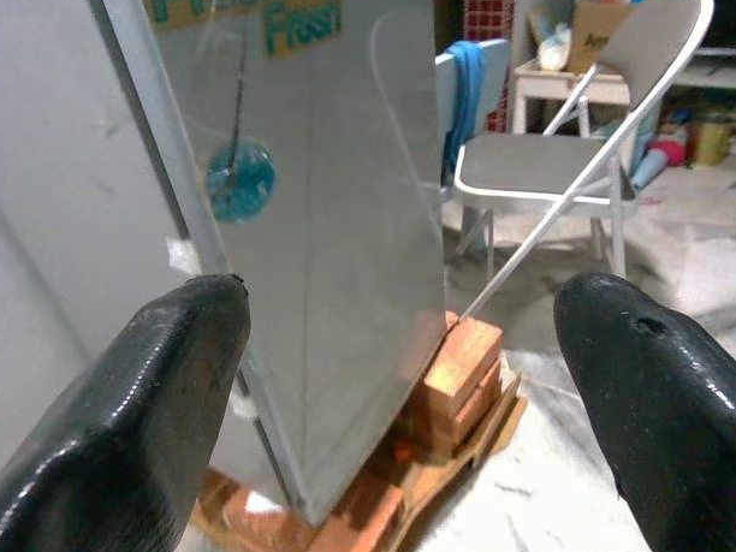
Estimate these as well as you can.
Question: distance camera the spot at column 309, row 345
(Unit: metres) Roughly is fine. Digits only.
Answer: 0.56

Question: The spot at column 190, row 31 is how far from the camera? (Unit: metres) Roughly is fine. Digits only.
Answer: 0.34

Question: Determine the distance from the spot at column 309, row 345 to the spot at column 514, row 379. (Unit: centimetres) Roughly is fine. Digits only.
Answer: 63

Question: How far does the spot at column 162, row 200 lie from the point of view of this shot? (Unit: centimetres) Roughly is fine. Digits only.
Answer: 37

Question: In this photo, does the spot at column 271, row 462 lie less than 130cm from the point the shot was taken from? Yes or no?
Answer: yes

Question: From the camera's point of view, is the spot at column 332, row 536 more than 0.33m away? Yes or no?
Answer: yes

